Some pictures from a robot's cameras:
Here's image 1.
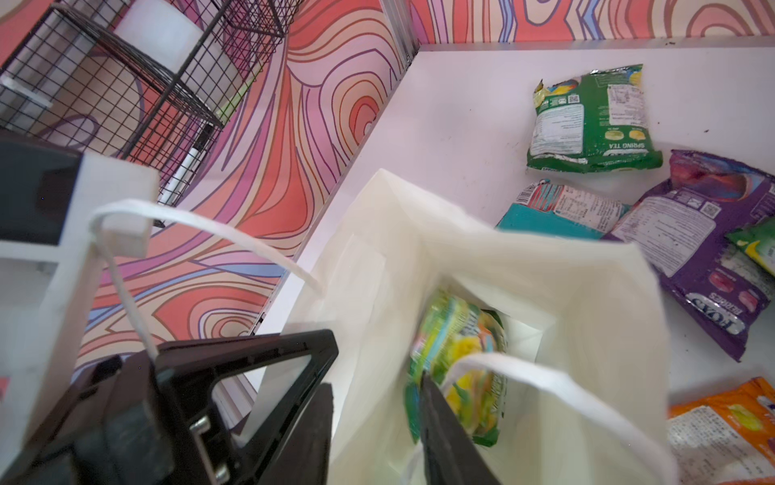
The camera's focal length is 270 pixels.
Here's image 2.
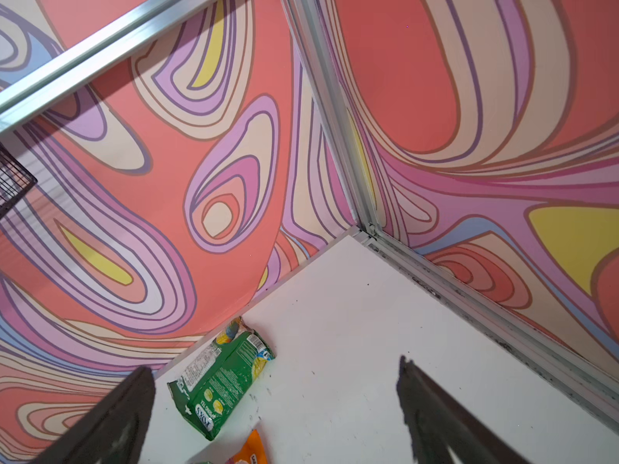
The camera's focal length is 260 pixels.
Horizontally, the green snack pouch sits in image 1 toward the right.
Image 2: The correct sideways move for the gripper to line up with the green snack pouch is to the left.
